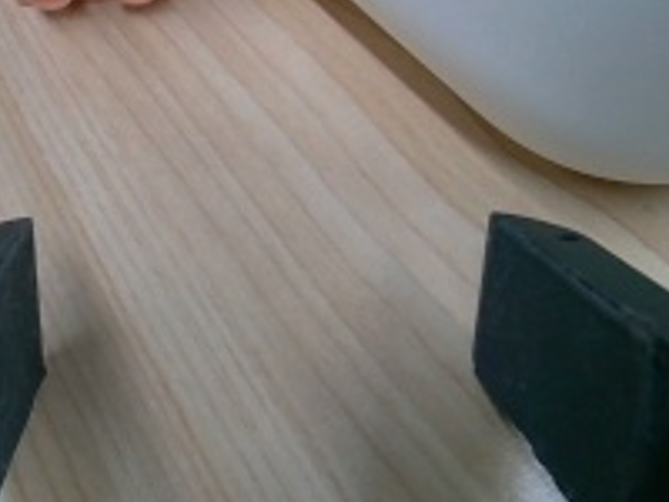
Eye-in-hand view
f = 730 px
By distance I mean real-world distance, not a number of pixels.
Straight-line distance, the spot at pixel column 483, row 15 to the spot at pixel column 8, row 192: 0.079m.
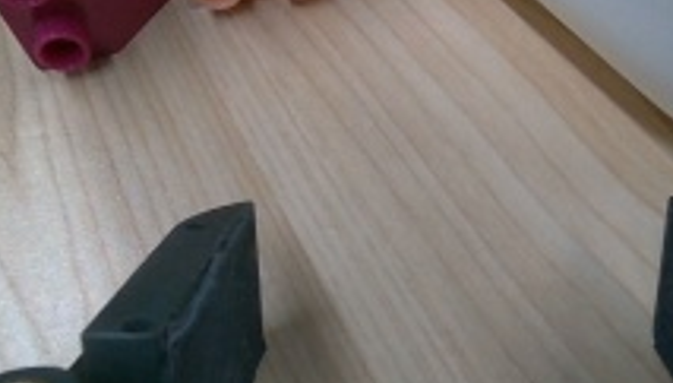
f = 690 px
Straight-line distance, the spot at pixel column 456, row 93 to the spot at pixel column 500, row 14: 0.023m.
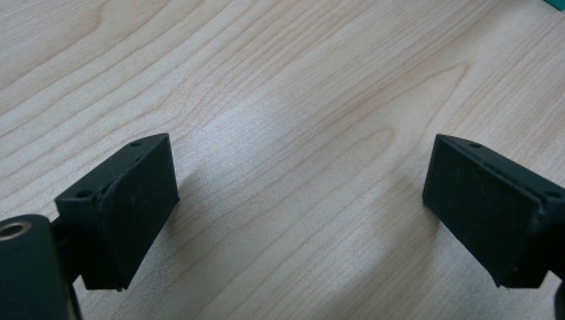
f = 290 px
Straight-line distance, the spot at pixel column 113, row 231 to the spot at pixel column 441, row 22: 0.151m.
